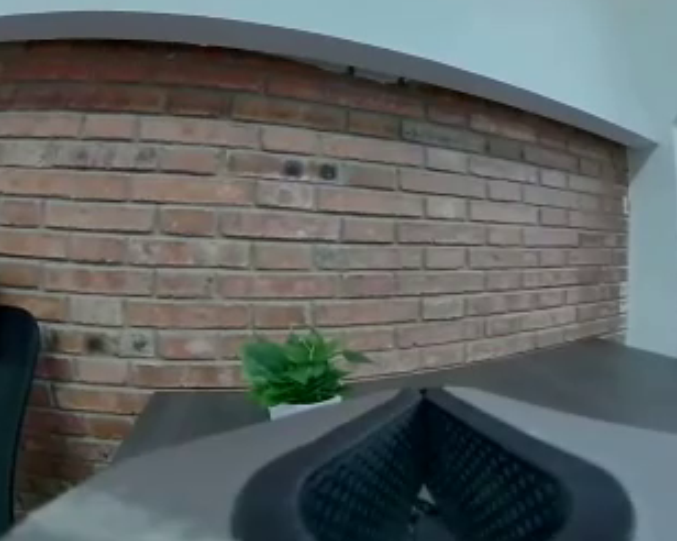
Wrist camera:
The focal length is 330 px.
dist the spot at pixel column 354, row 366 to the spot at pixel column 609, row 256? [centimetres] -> About 87.4 cm
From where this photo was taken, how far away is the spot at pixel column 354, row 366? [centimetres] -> About 70.3 cm
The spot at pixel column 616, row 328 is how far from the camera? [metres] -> About 0.880 m
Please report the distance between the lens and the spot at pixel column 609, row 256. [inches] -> About 33.4 in
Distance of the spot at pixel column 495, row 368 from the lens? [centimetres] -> About 71.7 cm
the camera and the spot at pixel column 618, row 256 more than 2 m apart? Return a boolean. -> False
